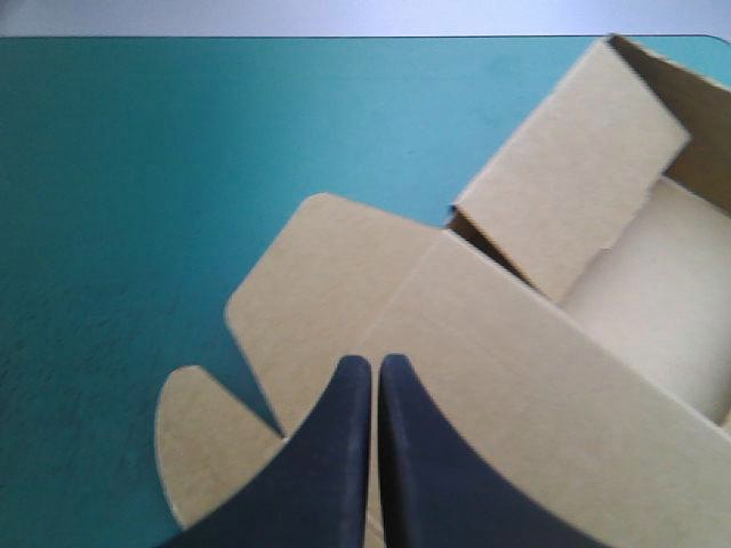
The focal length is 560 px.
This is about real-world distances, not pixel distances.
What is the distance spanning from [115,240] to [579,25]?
1.615ft

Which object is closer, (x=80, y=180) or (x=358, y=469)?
(x=358, y=469)

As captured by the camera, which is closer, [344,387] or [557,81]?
[344,387]

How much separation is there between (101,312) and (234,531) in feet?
1.52

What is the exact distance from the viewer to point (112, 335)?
466 millimetres

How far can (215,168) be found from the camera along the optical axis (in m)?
0.53

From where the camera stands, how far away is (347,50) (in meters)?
0.58

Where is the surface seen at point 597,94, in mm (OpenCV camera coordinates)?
(165, -108, 402)

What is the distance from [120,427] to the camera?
43.3cm

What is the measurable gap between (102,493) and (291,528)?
0.42 m

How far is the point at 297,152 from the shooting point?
0.53 metres

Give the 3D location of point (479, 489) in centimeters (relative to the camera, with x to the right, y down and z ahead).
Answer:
(1.5, 3.1, 7.2)

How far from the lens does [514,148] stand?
1.246ft

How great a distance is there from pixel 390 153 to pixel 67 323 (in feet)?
1.03

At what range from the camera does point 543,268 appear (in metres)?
0.37

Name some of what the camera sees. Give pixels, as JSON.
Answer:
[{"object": "flat lid", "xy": [342, 285]}, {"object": "raised wall", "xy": [570, 194]}]

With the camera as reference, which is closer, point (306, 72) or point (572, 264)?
point (572, 264)

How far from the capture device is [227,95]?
56.6 cm
